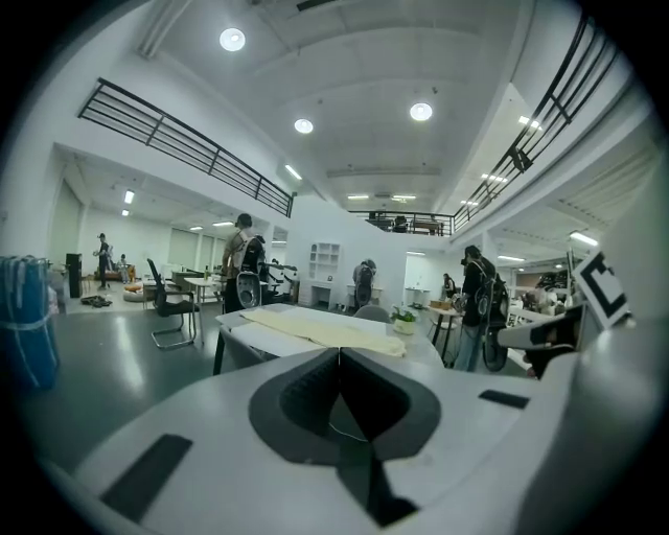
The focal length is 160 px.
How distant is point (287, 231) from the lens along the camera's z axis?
17.684 ft

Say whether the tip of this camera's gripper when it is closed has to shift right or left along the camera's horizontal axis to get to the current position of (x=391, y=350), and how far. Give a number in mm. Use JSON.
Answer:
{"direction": "right", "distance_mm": 233}

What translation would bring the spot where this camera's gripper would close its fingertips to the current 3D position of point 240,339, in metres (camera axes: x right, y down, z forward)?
(-0.429, 0.261, 0.497)

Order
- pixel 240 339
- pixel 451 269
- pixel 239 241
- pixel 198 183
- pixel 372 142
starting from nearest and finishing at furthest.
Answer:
1. pixel 240 339
2. pixel 239 241
3. pixel 198 183
4. pixel 372 142
5. pixel 451 269

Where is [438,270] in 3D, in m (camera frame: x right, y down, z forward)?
(4.266, 0.062, 5.879)

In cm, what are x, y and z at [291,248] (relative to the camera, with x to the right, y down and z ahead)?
(-151.9, -70.0, 524.8)

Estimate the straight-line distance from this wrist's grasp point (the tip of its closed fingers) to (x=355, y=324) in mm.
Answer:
977

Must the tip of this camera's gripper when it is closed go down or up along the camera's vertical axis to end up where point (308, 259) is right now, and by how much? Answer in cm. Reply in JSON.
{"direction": "up", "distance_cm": 33.8}

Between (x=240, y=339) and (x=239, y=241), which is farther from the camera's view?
(x=239, y=241)

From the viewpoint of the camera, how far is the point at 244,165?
11.276 ft

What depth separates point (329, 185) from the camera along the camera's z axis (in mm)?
7936

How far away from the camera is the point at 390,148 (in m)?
4.99

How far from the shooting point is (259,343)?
1.964ft

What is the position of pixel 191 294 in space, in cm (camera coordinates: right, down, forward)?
(-171.0, 30.5, 148.2)

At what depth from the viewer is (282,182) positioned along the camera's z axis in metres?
6.54

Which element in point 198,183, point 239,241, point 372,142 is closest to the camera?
point 239,241

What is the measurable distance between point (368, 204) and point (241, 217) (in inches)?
319.17

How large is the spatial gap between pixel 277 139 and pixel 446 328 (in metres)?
6.59

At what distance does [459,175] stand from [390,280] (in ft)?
14.71

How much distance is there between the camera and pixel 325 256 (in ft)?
15.56

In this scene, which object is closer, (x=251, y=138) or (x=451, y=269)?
(x=251, y=138)

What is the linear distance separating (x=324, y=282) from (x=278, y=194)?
3.37 metres

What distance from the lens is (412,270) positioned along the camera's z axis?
20.488 feet

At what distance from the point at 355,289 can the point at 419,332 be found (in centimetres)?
253.1

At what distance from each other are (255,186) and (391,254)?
14.363 feet

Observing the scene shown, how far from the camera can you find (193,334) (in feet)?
4.93

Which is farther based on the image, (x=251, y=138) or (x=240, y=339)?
(x=251, y=138)
